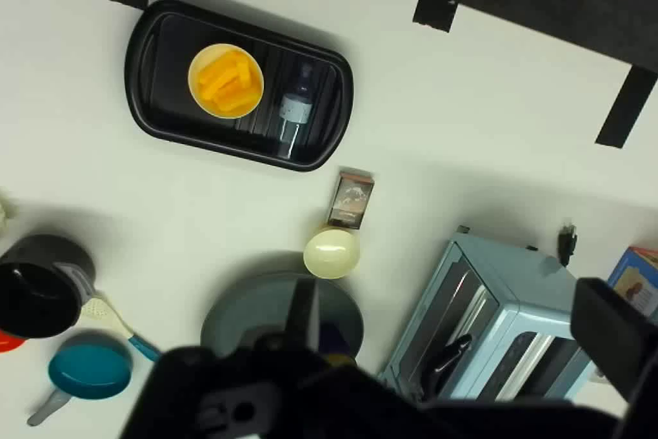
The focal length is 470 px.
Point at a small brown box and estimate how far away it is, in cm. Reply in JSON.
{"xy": [350, 200], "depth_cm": 65.7}
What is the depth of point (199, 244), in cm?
66.6
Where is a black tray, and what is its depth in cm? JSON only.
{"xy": [162, 84], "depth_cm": 55.1}
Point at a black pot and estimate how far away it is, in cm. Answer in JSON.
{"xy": [33, 297], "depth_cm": 63.8}
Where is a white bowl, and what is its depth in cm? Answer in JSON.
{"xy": [209, 57], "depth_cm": 53.1}
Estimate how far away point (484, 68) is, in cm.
61.1
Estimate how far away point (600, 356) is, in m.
0.14
